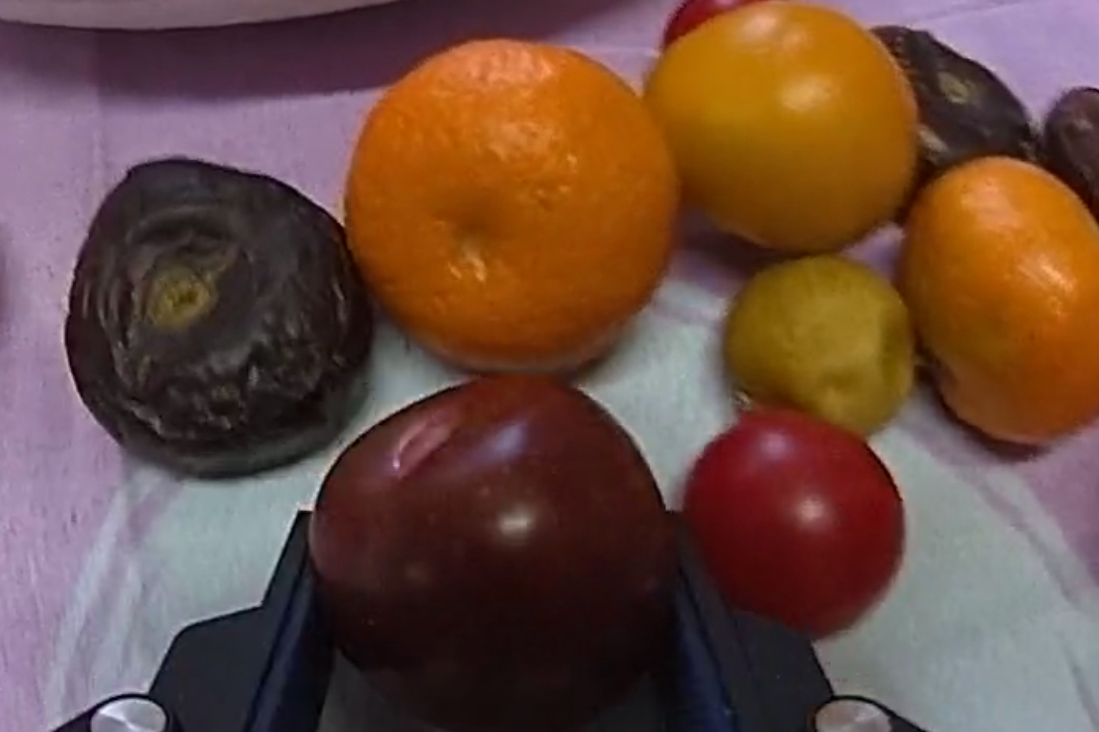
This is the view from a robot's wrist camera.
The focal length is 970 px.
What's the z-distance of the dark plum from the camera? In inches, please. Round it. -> Looks like 4 inches.
